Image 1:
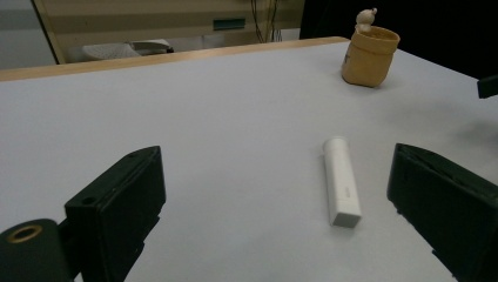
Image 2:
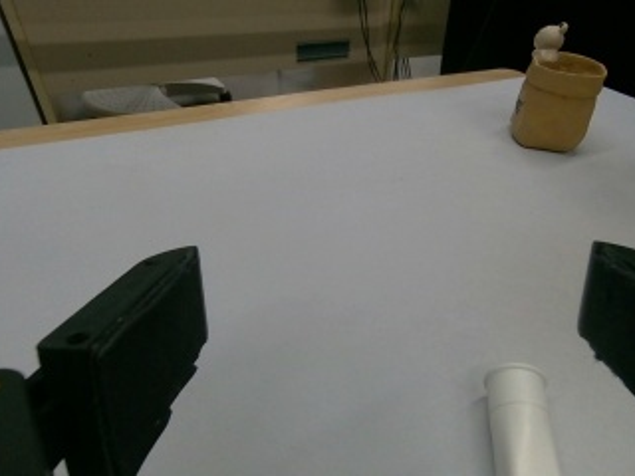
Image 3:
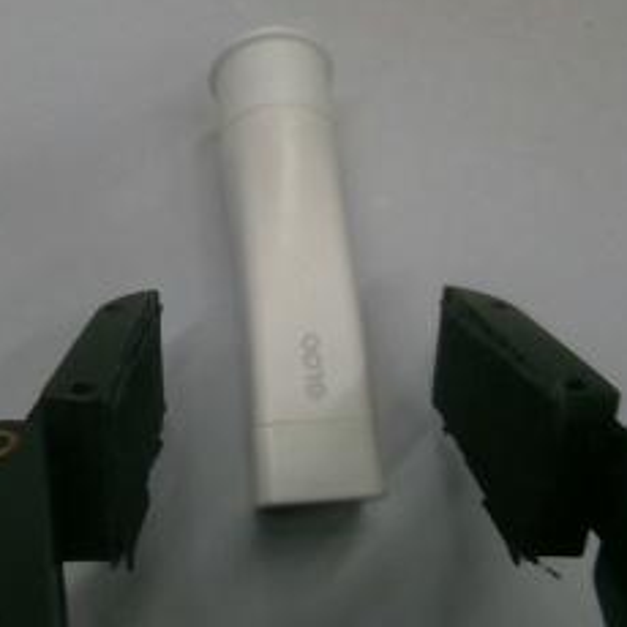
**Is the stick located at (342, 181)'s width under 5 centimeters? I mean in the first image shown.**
Yep

